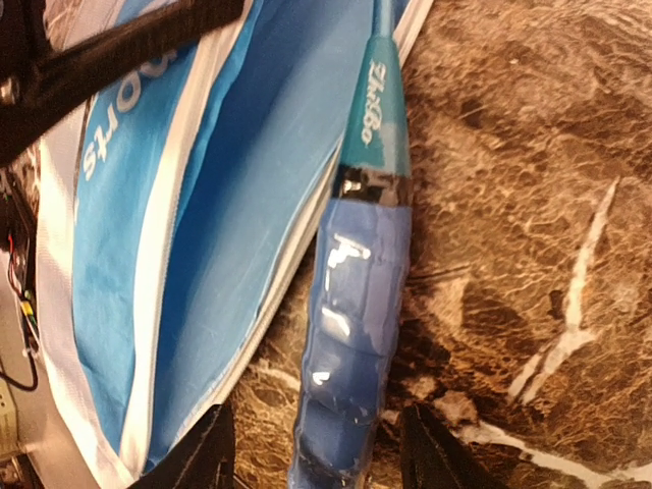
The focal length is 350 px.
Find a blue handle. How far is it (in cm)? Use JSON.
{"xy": [363, 236], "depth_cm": 8.5}
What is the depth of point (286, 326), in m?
0.125
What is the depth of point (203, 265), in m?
0.137
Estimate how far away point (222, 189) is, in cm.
13.1
